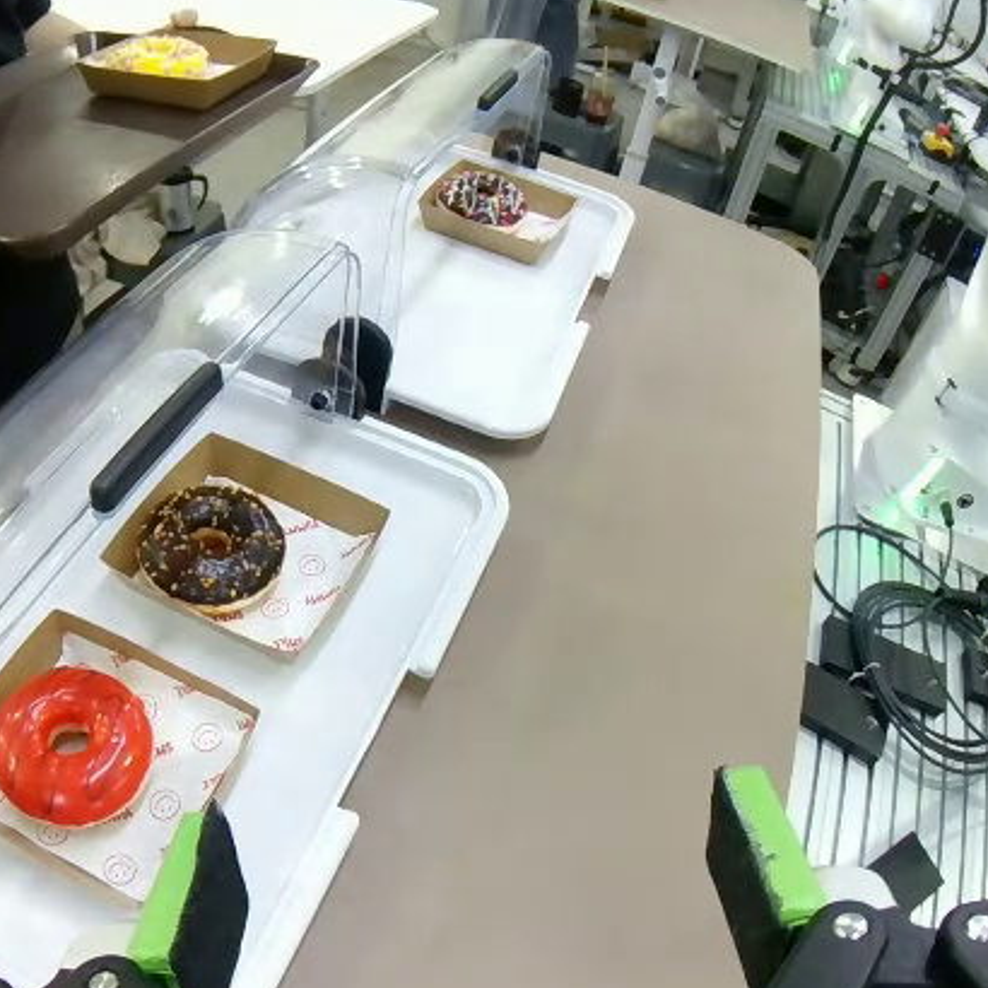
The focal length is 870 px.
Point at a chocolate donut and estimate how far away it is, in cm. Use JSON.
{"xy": [210, 545], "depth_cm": 53.4}
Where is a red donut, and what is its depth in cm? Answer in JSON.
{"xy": [83, 786], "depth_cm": 42.1}
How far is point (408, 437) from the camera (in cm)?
62.8
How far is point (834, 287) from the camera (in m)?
2.596
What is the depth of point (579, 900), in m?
0.460
